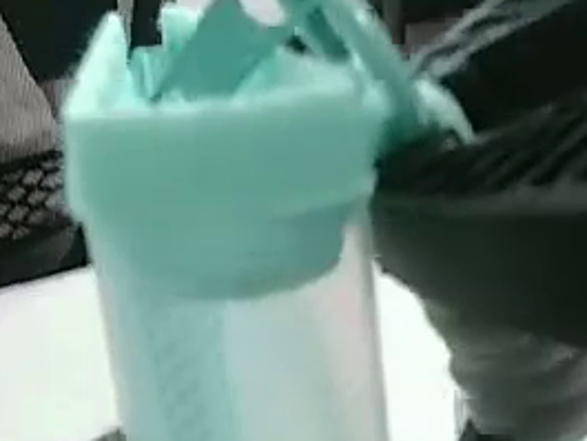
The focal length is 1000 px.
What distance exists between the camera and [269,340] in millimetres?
106

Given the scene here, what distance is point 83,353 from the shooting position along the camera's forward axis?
1.430 feet

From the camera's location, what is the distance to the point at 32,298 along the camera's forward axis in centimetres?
47.9

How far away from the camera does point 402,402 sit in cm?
40.9

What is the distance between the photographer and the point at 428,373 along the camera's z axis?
0.426m

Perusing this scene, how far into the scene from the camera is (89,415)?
1.303ft
